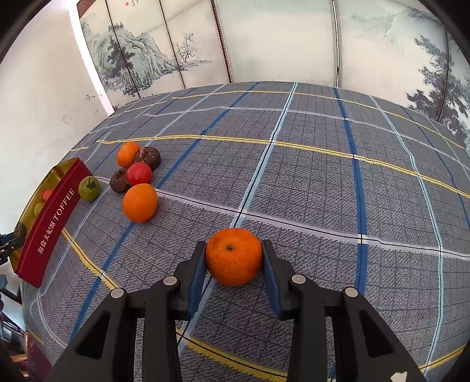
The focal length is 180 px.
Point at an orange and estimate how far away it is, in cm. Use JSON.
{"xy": [233, 256], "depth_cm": 9.7}
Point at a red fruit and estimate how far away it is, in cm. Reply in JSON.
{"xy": [139, 173], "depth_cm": 18.6}
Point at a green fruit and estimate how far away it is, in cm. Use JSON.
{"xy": [89, 188], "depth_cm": 19.3}
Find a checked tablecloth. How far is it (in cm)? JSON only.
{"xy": [308, 176], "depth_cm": 16.7}
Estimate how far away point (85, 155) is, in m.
0.34
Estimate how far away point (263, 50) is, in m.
0.56
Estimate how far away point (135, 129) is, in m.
0.35
